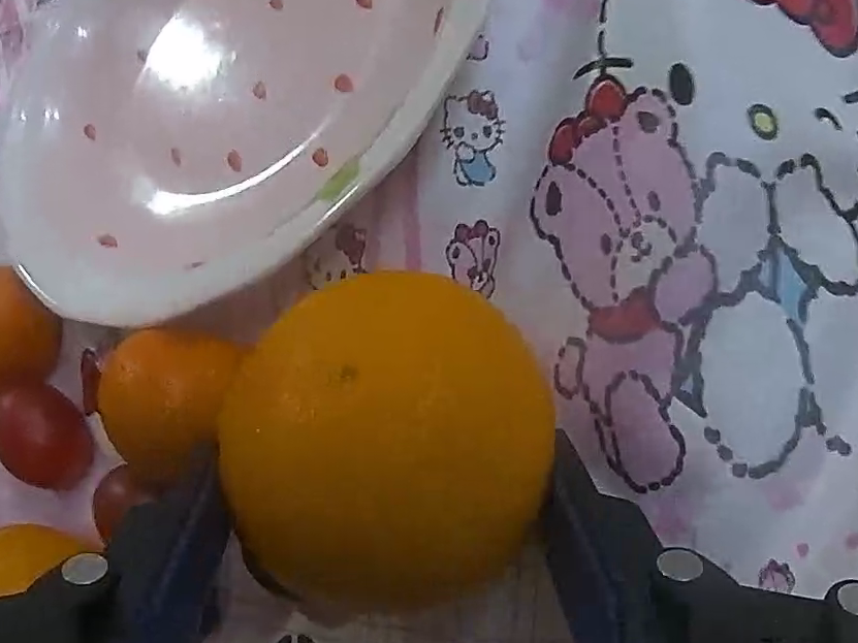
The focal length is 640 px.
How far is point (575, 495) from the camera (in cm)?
9.4
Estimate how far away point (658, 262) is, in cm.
11.6
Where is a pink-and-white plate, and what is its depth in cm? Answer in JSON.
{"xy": [254, 41], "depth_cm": 20.4}
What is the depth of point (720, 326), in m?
0.110
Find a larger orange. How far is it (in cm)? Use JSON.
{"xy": [386, 432], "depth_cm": 9.3}
